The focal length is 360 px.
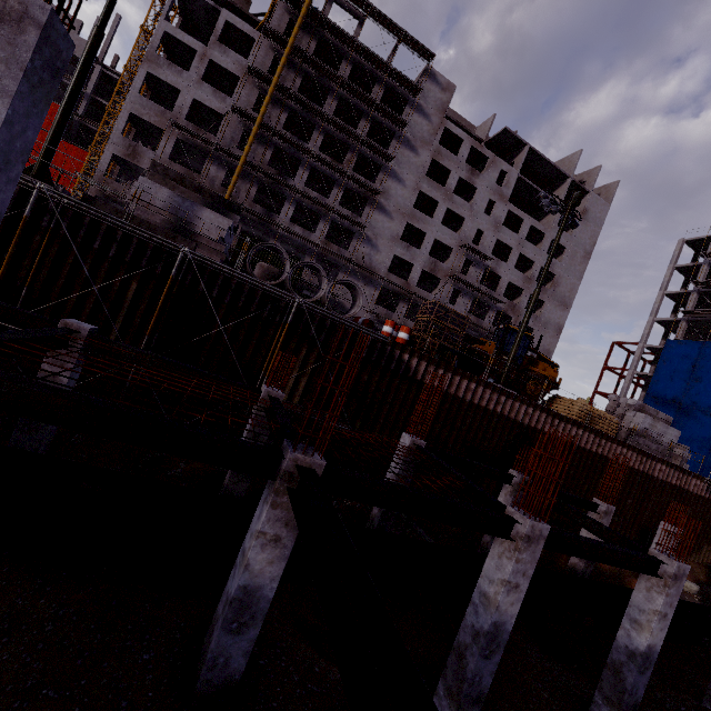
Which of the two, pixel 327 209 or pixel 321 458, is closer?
pixel 321 458

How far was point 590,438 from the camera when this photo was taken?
20547mm

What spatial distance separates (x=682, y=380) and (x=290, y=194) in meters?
50.1

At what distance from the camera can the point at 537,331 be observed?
48.6 meters

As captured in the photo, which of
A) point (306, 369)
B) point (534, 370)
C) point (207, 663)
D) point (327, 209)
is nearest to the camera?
point (207, 663)

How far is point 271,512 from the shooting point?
5301mm

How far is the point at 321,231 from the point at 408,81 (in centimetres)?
1852

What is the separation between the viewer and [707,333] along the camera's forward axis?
4697cm

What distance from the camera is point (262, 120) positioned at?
110ft

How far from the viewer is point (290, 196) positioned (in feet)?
120

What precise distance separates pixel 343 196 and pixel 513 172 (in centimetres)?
2190

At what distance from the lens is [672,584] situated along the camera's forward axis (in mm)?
8633

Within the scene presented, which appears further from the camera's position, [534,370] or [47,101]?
[534,370]

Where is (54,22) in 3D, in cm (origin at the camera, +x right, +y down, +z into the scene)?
(-341, -378, 404)

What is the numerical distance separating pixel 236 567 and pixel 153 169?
55.2 ft

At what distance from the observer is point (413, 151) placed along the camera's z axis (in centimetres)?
4034

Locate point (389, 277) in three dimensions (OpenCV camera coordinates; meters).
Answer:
(3.91, -9.03, 41.00)

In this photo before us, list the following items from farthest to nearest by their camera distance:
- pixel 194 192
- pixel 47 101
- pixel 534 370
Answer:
pixel 534 370, pixel 194 192, pixel 47 101

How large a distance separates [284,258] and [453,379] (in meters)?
9.62

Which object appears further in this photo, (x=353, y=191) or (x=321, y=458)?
(x=353, y=191)

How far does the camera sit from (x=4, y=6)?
3799 millimetres

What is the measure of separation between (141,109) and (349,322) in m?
33.0

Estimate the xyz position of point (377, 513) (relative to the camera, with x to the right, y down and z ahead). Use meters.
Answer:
(0.72, 5.27, 11.83)
